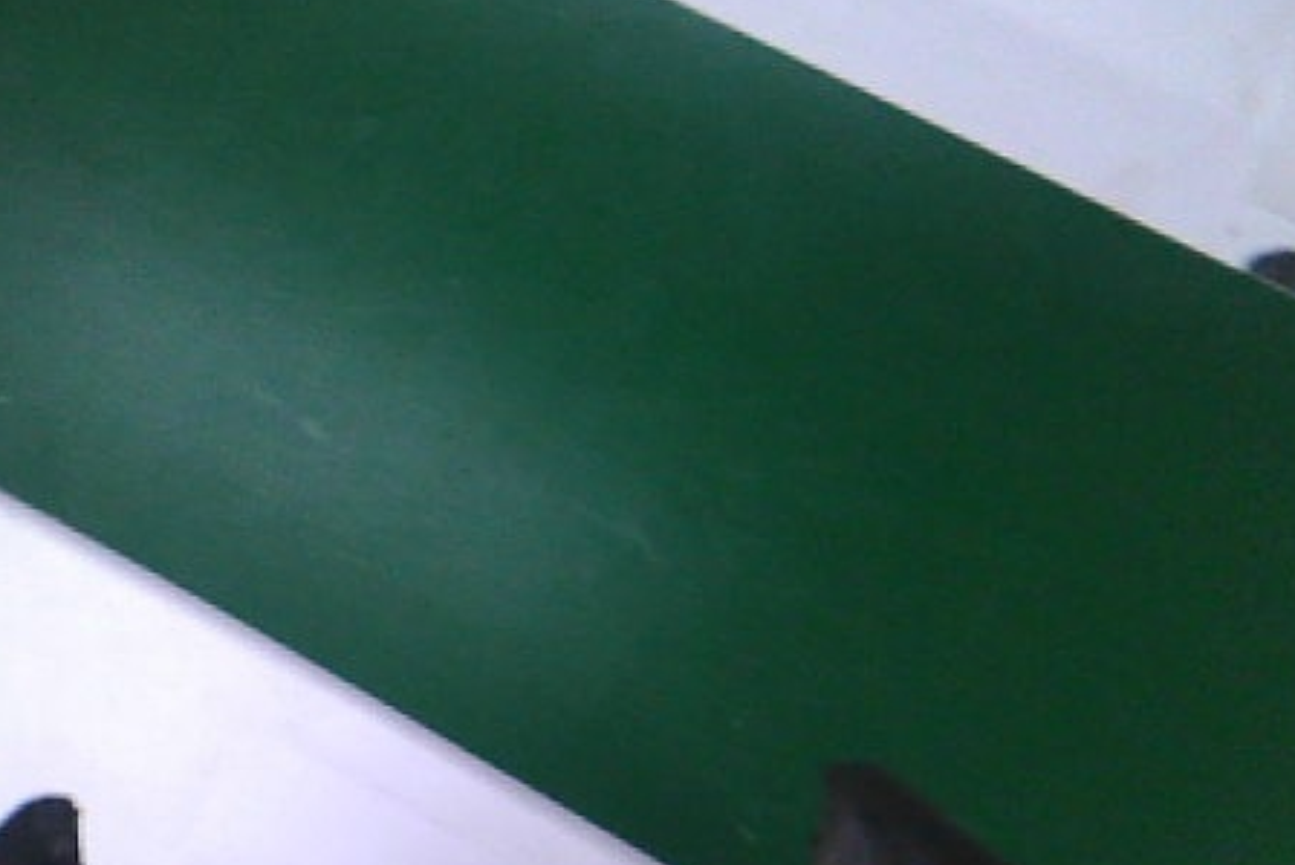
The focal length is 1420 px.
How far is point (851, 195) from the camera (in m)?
0.27
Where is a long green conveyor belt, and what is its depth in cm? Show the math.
Pixel: (657, 409)
Edges: (382, 692), (704, 25)
Apparent span = √((704 - 382)² + (692 - 25)²) = 741 px
Actual span ≈ 14.4 cm
Distance from the camera = focal length · actual span / apparent span = 1420 · 14.4 / 741 = 27.6 cm
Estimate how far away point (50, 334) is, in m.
0.27
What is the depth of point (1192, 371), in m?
0.27
